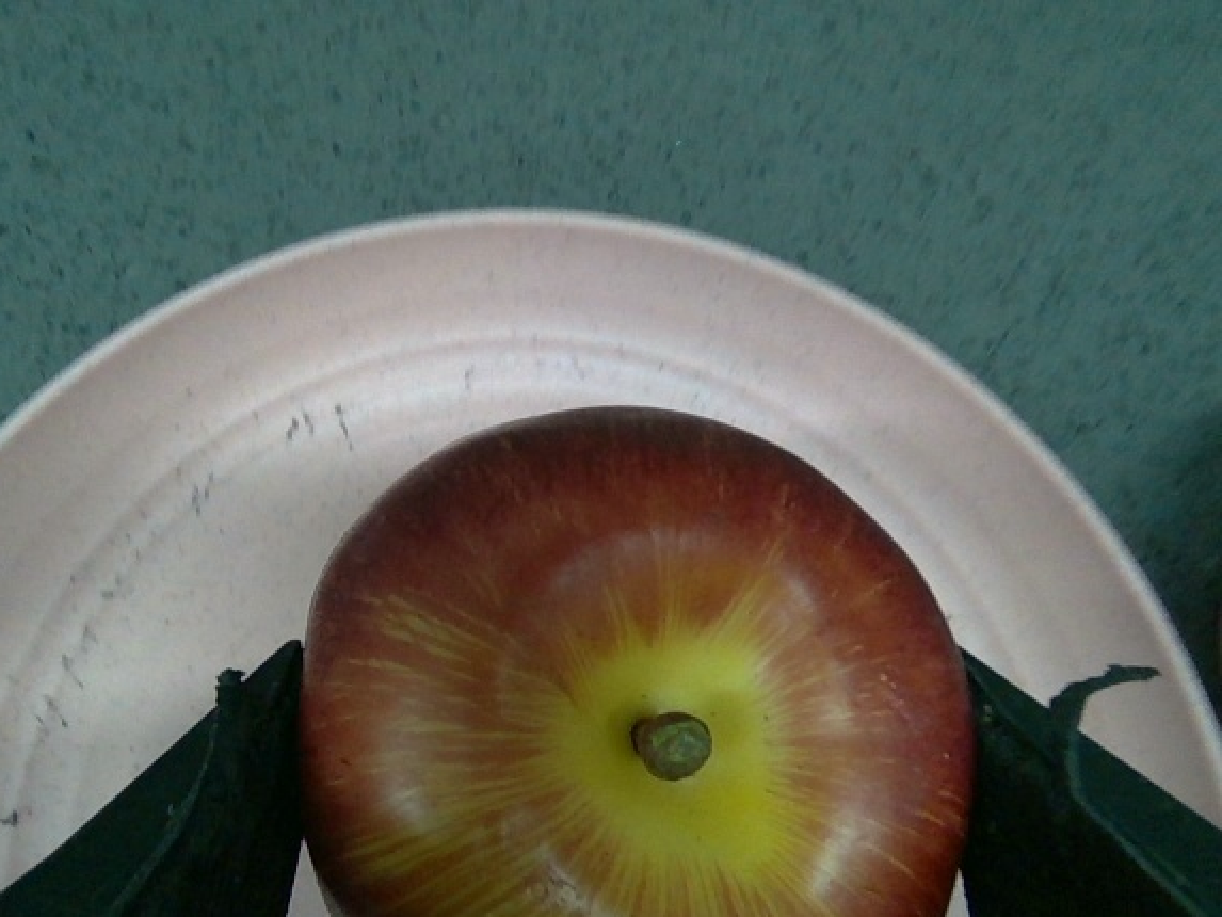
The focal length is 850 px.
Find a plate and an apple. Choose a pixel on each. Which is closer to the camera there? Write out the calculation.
Plate: pixel (129, 544), depth ≈ 15.1 cm
Apple: pixel (636, 713), depth ≈ 7.7 cm
Compare the depths: 7.7 < 15.1
Closer: apple
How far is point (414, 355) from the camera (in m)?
0.164
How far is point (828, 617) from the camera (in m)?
0.080
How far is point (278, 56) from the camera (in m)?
0.211
